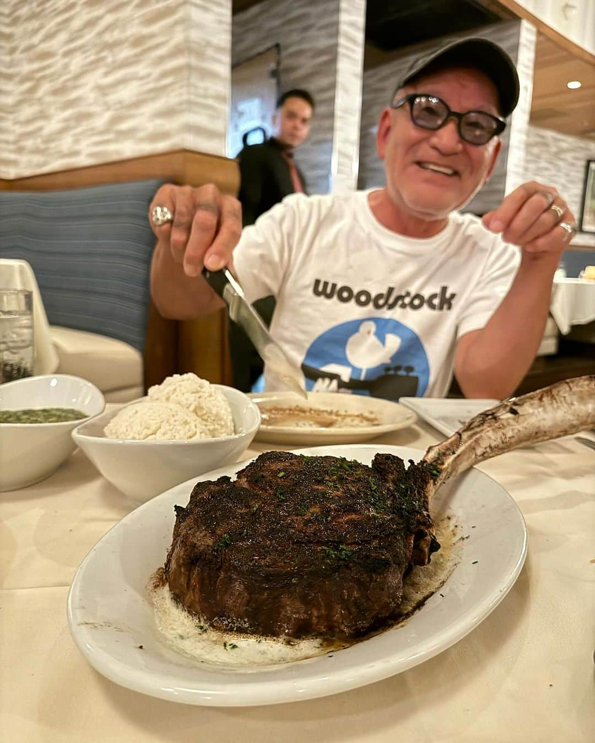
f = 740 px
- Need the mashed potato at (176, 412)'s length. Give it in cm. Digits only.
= 11.2
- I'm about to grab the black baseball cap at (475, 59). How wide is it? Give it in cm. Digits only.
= 17.0
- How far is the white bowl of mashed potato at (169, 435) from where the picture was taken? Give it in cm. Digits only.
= 62.8
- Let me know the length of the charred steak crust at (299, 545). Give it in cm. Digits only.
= 16.9
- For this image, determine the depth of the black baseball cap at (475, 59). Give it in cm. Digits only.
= 123.4
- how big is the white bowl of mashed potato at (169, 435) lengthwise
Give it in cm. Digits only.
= 15.0
